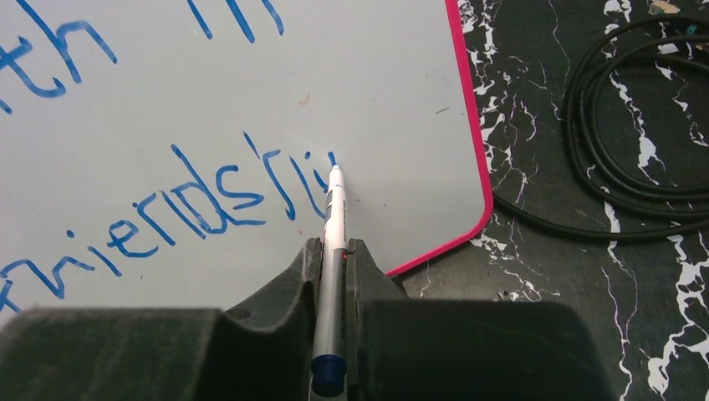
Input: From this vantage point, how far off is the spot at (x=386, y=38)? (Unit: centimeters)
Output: 16.8
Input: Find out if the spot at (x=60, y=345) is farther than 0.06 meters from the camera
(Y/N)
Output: N
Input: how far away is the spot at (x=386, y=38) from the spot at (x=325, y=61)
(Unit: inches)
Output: 1.2
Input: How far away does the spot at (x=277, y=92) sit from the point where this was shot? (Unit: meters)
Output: 0.172
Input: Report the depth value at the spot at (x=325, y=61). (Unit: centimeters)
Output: 16.8
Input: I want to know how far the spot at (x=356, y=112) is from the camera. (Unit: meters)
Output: 0.185
